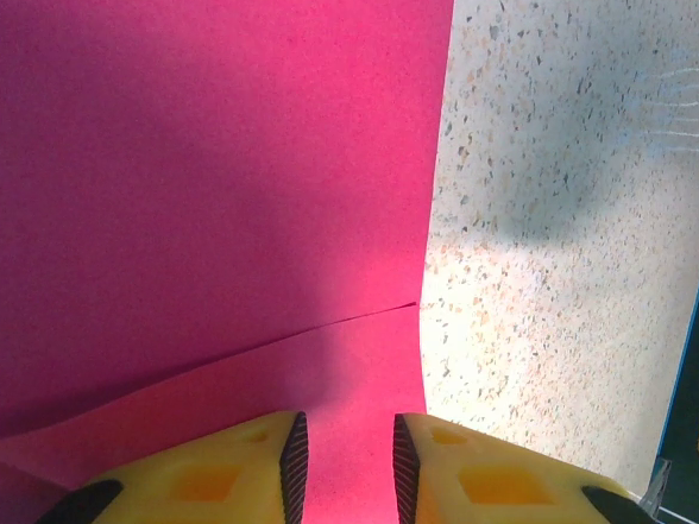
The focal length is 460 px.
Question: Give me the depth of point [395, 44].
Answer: 9.3 centimetres.

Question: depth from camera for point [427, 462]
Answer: 6.8 centimetres.

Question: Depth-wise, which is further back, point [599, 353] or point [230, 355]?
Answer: Point [599, 353].

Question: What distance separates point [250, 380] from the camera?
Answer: 8.3 centimetres.

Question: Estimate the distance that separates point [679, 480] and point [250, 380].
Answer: 65.0 centimetres.

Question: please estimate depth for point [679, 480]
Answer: 53.7 centimetres.

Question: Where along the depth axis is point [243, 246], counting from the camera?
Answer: 7.7 centimetres.

